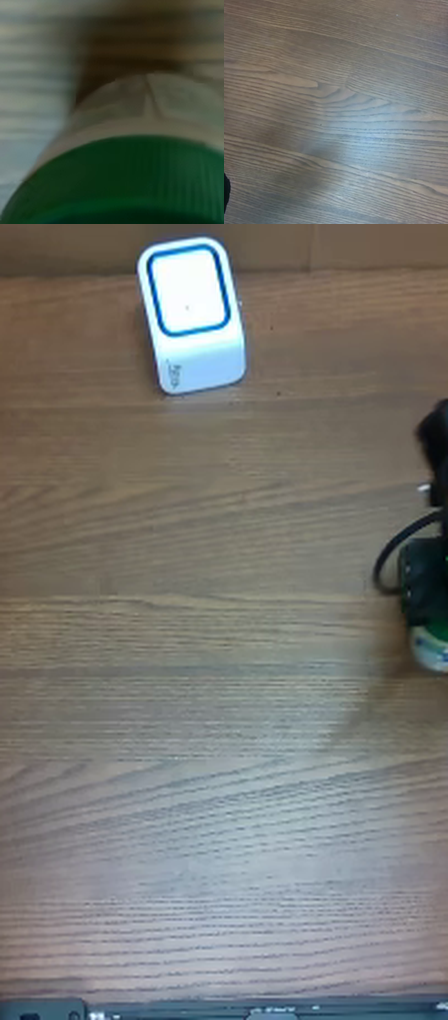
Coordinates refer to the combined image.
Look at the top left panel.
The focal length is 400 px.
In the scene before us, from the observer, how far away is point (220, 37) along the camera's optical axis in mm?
131

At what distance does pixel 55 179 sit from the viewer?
7.6 cm

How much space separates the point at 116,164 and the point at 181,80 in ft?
0.220

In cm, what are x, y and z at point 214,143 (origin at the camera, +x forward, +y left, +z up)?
(8.6, -2.3, -0.7)

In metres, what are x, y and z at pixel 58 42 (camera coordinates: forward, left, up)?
(0.136, 0.018, 0.024)

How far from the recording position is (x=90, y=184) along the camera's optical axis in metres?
0.070

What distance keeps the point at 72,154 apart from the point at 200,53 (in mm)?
70

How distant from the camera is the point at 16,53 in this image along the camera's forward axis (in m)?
0.139

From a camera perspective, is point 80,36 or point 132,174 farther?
point 80,36

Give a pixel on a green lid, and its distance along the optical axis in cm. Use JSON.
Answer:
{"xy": [143, 217], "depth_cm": 6.4}

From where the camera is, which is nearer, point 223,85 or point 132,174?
point 132,174

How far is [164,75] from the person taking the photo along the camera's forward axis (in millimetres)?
135

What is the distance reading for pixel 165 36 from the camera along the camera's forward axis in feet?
0.434

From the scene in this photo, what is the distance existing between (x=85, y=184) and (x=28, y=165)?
0.092 meters

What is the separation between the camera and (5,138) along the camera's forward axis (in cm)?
15.4

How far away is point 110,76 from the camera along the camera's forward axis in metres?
0.140

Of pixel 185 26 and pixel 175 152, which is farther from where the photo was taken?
pixel 185 26
